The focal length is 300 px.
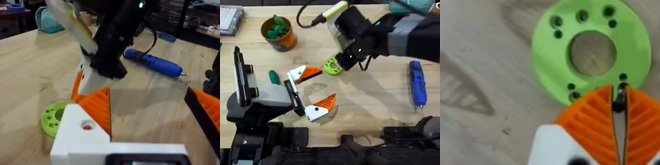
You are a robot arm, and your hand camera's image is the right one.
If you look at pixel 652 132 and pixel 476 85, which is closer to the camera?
pixel 652 132

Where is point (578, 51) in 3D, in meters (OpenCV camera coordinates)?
(0.022, -0.024, 0.240)

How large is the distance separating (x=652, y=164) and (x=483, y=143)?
0.583 feet

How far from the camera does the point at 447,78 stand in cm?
26.9

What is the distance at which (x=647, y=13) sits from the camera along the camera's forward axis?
0.23 m

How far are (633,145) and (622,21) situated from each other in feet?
0.32

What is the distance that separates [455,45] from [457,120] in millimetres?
63

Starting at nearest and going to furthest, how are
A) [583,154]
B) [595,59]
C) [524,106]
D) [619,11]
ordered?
[583,154]
[619,11]
[595,59]
[524,106]

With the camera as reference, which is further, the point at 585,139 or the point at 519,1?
the point at 519,1

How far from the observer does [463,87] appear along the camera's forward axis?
0.880 ft

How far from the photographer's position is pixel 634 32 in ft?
0.70

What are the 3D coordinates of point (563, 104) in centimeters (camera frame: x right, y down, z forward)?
(1.2, 1.9, 25.6)

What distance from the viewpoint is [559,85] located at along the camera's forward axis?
23.3cm

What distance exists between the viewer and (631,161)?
0.15 meters

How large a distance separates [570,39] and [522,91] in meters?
0.07

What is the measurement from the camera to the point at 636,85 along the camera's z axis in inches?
8.68

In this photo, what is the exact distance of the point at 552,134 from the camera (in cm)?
16.2

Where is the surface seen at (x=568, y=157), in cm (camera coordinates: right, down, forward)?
(0.9, 3.6, 14.7)

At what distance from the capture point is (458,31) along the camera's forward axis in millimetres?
257

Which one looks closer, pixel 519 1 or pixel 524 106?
pixel 519 1

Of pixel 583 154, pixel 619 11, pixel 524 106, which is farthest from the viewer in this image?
pixel 524 106

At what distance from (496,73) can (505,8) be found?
0.05m
